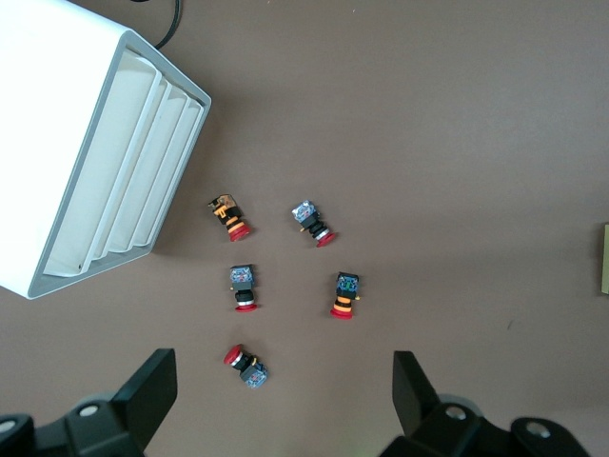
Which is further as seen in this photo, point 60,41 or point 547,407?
point 547,407

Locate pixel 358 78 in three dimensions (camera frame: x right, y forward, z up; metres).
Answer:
(0.084, 0.607, 0.255)

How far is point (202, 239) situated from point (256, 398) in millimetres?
310

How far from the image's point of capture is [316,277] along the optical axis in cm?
64.9

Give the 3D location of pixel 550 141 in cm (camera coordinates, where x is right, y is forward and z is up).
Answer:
(40.9, 61.5, 15.4)

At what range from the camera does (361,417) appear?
0.680 metres

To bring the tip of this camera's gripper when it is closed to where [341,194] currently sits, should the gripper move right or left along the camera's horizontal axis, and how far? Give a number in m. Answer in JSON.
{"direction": "right", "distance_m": 0.068}

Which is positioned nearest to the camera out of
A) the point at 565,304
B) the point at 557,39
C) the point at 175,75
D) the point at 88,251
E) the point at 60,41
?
the point at 60,41

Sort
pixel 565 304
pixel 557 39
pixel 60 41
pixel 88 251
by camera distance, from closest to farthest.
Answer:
pixel 60 41, pixel 88 251, pixel 557 39, pixel 565 304

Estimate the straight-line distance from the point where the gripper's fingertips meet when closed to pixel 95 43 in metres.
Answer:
0.340

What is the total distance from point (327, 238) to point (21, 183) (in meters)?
0.414

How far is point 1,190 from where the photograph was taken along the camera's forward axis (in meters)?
0.349

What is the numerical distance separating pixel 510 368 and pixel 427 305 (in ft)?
0.645

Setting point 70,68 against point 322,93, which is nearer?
point 70,68

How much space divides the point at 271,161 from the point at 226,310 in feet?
0.903

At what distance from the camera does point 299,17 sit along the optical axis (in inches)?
23.51

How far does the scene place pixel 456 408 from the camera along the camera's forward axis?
10.5 cm

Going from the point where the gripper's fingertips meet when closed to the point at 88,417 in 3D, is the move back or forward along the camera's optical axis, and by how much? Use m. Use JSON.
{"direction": "back", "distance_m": 0.061}

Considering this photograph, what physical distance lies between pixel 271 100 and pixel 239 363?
45.4 centimetres

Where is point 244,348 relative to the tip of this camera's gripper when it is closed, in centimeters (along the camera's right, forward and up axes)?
(-10.5, 50.3, -14.8)

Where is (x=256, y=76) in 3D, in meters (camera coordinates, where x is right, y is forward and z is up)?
(-0.085, 0.610, 0.259)

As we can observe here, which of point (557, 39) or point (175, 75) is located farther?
point (557, 39)

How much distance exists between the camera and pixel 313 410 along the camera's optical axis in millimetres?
680

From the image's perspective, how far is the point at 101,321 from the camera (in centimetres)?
66.5

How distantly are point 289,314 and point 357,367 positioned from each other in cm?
15.7

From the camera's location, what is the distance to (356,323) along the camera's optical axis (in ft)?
2.157

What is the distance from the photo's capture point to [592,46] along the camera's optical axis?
596mm
